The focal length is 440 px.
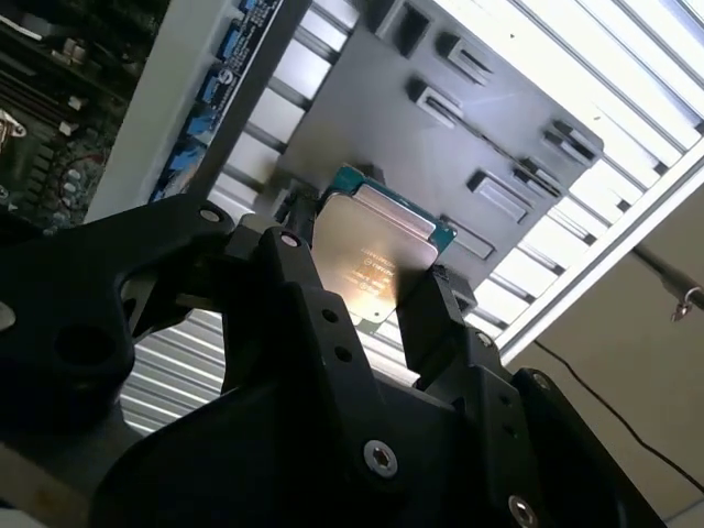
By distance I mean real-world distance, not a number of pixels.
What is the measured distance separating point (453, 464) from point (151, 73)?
16.4 centimetres

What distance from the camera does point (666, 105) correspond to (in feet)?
1.14

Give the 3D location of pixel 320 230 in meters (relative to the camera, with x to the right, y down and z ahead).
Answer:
(-0.010, -0.010, 0.135)

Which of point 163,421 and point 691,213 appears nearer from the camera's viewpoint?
point 163,421

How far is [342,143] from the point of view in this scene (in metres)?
0.34

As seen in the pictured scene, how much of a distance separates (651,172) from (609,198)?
3.9 centimetres

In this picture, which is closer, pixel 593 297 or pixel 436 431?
pixel 436 431

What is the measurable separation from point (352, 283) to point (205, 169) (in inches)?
9.42

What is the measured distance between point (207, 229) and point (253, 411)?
0.154 ft

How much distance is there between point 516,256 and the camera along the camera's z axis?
0.41m

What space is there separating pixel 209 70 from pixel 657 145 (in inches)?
14.41

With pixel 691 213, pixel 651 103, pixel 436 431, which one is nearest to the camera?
pixel 436 431

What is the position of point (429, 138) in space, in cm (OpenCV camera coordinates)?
(6.2, -9.9, 34.4)

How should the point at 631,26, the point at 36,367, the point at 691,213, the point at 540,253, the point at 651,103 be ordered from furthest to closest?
the point at 691,213 → the point at 540,253 → the point at 651,103 → the point at 631,26 → the point at 36,367

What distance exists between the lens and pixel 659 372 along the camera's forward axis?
5.322 ft

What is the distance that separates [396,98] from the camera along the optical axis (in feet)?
1.08

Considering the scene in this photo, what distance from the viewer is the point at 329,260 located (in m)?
0.14

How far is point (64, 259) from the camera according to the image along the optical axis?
0.239 feet

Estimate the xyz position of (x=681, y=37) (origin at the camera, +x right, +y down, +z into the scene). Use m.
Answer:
(0.247, -0.169, 0.323)

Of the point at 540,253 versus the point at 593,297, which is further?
the point at 593,297

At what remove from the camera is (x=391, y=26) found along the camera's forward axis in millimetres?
285

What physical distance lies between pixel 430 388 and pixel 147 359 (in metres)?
0.42

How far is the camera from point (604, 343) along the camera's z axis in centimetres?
153.8
